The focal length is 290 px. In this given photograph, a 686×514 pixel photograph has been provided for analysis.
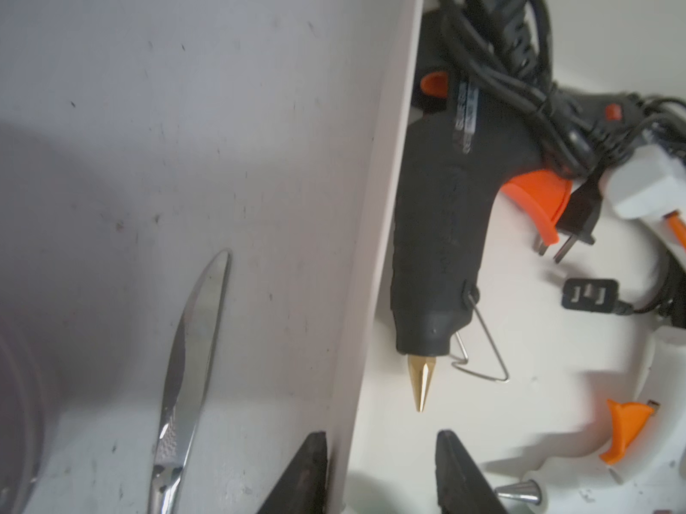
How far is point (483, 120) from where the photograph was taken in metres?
0.146

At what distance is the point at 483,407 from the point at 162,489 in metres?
0.200

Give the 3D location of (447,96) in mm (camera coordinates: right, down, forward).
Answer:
(55, -77, 150)

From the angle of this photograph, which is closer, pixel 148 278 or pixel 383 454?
pixel 383 454

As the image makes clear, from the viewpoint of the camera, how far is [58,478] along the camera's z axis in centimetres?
16.8

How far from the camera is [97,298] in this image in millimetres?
198

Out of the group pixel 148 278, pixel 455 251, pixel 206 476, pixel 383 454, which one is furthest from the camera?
pixel 148 278

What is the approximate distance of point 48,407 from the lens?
0.574 ft

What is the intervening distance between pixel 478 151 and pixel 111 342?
0.802 ft

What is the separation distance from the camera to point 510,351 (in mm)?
164

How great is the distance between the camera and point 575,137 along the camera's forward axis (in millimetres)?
146

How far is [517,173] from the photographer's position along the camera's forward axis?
0.156 metres

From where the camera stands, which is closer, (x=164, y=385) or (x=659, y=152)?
(x=659, y=152)

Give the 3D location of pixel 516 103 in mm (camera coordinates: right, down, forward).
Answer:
(88, -72, 143)

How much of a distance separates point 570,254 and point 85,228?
1.041ft

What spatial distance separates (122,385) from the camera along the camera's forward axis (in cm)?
18.7

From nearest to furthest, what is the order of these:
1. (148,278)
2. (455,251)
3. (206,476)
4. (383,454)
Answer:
(455,251), (383,454), (206,476), (148,278)

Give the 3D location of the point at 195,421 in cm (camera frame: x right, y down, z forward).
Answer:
(-9.6, 10.2, 19.2)

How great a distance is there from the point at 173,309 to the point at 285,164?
0.122 metres

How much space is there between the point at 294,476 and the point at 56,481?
187 mm

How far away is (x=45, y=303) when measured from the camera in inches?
7.48

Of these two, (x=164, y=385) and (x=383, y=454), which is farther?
(x=164, y=385)

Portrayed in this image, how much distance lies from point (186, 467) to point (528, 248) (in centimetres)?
24.9
